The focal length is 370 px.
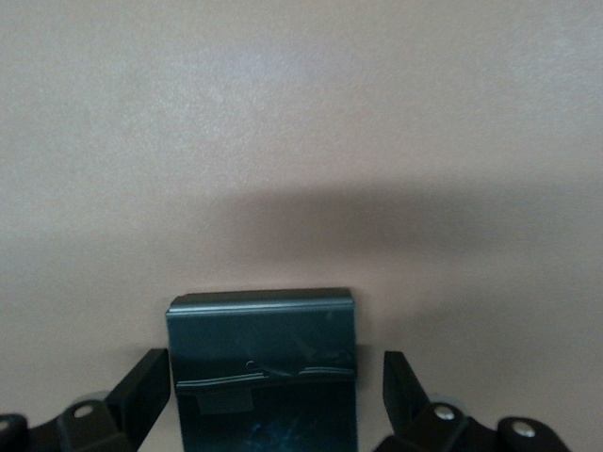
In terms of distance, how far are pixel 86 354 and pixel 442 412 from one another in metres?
0.145

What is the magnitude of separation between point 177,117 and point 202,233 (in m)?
0.046

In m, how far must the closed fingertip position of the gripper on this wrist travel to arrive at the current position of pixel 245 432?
0.032

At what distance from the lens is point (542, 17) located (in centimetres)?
13.5

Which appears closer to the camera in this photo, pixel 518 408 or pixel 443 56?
pixel 443 56

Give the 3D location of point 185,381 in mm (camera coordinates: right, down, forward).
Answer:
(-46, 60, 141)

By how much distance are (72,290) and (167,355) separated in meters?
0.050

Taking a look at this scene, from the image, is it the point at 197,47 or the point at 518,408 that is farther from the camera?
the point at 518,408

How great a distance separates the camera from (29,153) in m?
0.144

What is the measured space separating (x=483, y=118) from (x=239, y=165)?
0.319 ft

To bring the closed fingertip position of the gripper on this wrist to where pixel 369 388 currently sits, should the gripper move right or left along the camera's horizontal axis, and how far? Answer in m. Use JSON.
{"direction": "right", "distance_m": 0.040}

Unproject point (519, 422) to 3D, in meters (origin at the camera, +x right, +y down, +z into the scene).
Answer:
(0.058, 0.052, 0.097)

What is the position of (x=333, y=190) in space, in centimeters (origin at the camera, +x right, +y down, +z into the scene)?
(1.2, -1.5, 14.6)

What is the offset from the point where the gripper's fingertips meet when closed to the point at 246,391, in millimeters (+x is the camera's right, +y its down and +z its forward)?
(-12, 4, -22)

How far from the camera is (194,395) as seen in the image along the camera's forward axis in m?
0.141

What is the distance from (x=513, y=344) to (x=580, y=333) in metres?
0.029

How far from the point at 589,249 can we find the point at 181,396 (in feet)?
0.576

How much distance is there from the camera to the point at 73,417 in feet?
0.334

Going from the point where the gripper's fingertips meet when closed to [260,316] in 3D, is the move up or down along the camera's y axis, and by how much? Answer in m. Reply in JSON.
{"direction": "up", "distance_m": 0.026}

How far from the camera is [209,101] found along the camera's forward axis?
141 millimetres

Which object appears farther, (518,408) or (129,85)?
(518,408)

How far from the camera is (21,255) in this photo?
0.151 meters

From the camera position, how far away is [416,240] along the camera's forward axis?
149 mm

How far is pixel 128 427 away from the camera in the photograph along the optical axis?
11.6cm

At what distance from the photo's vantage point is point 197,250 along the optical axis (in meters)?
0.150
